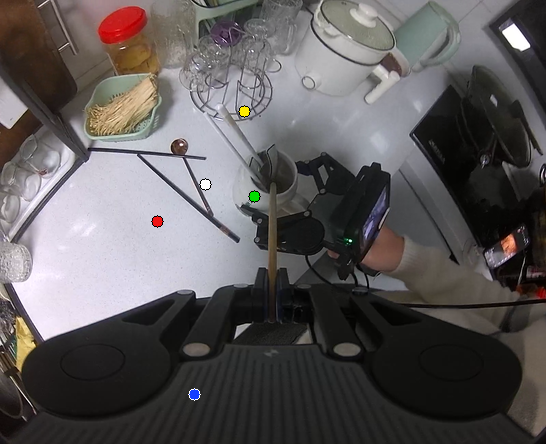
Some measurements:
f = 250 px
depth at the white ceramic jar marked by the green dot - 34.1 cm.
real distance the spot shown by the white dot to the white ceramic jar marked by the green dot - 13.5 cm.
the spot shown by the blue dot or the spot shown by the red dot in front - The spot shown by the blue dot.
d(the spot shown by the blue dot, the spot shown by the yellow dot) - 50.0 cm.
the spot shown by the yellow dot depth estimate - 47.7 cm.
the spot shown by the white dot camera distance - 43.5 cm.
